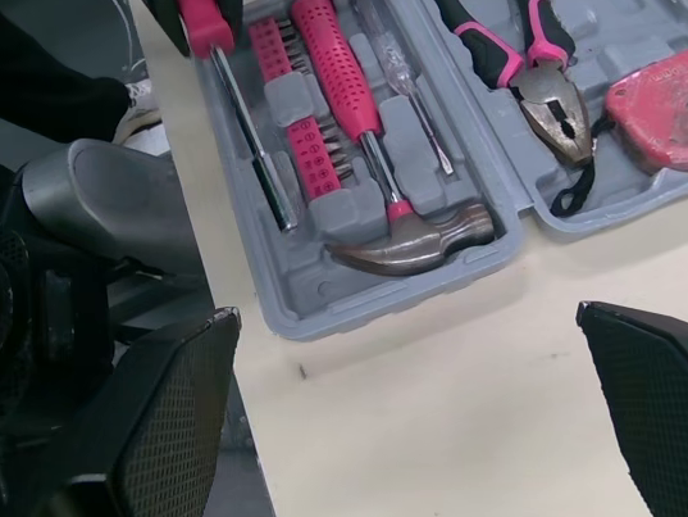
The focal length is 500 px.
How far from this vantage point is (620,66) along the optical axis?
0.775 ft

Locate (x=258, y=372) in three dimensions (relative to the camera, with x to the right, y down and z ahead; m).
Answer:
(-0.040, 0.053, 0.232)

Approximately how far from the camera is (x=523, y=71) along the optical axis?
0.805 feet

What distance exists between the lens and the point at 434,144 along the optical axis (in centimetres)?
24.5

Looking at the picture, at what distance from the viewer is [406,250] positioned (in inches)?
8.81

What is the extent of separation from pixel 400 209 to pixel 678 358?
171 mm

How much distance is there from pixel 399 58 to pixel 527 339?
157 millimetres

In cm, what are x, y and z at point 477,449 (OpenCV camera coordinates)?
(5.5, 7.8, 20.1)

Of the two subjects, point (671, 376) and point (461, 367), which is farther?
point (461, 367)

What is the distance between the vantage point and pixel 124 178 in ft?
1.302

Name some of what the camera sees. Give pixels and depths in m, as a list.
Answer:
- open tool case [283,295]: 0.233 m

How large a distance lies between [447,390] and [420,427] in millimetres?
19

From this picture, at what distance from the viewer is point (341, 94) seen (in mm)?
261

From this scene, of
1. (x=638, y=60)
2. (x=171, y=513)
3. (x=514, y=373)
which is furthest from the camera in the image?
(x=638, y=60)

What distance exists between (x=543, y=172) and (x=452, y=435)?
12.3 cm

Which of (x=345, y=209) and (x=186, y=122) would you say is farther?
(x=186, y=122)

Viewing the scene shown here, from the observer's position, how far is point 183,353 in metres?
0.075

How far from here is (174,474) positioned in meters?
0.068
